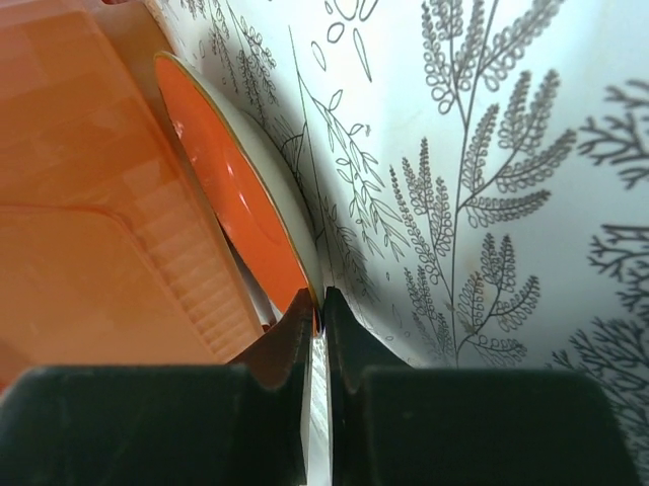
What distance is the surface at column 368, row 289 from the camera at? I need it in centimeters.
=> Around 12.9 cm.
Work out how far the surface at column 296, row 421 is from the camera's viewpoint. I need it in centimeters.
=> The camera is 6.8 cm from the surface at column 296, row 421.
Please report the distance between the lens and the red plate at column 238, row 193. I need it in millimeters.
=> Estimated at 184 mm.
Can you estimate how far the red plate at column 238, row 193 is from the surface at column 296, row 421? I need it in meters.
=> Approximately 0.133 m.
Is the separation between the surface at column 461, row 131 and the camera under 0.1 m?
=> yes
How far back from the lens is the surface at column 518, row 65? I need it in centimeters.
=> Roughly 4.8 cm.
